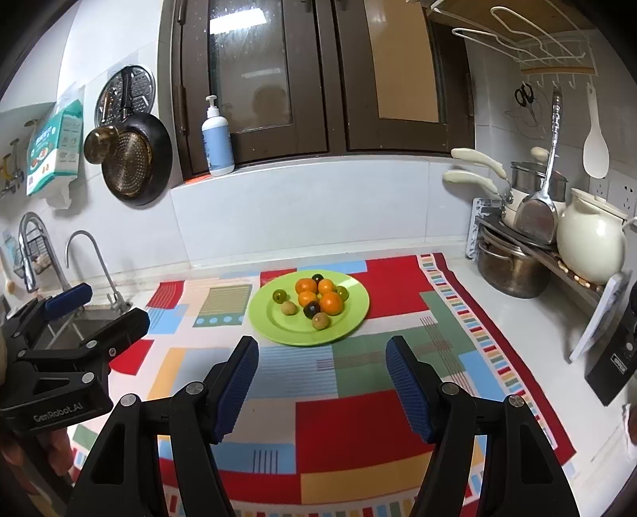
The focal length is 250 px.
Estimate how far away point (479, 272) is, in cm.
50.7
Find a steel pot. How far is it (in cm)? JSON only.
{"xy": [505, 266], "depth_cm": 40.4}
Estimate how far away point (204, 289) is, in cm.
53.1
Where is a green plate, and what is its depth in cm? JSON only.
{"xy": [295, 331], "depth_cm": 39.3}
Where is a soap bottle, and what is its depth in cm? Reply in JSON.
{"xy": [215, 130], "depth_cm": 40.8}
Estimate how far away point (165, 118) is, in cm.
39.0
